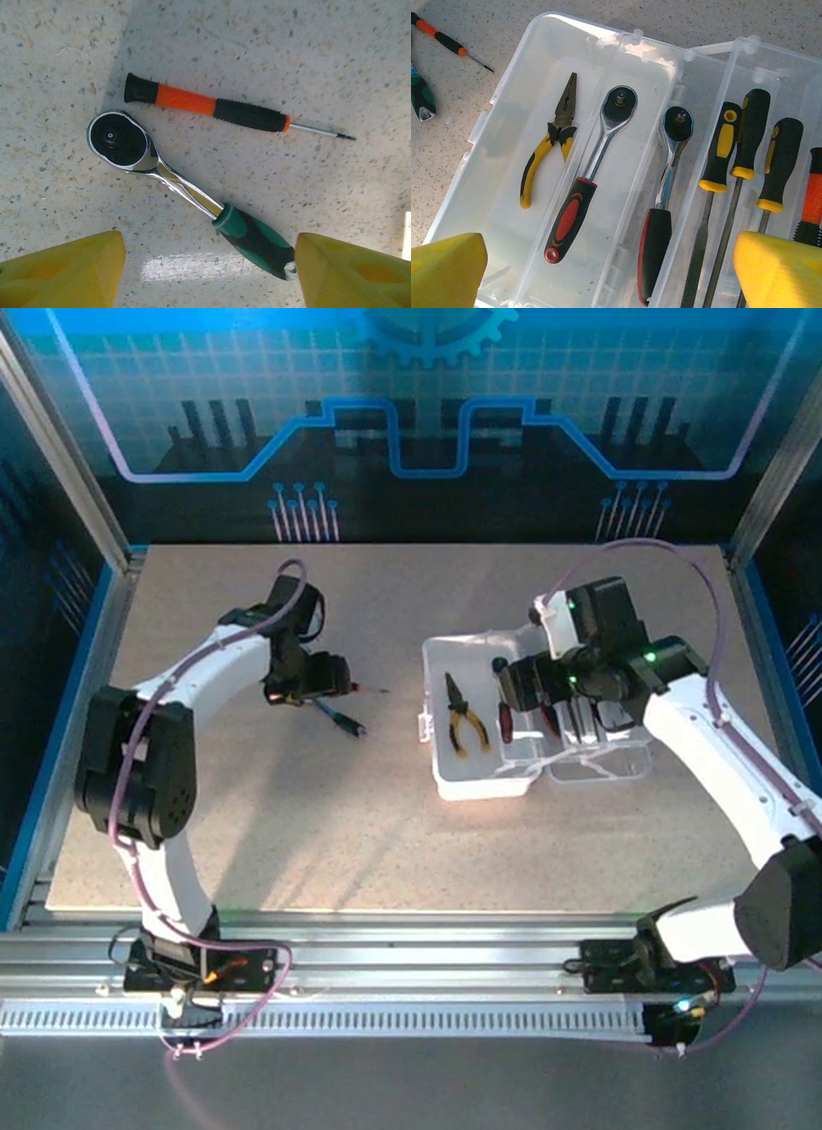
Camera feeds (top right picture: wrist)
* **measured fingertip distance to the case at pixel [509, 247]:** 22.8 centimeters.
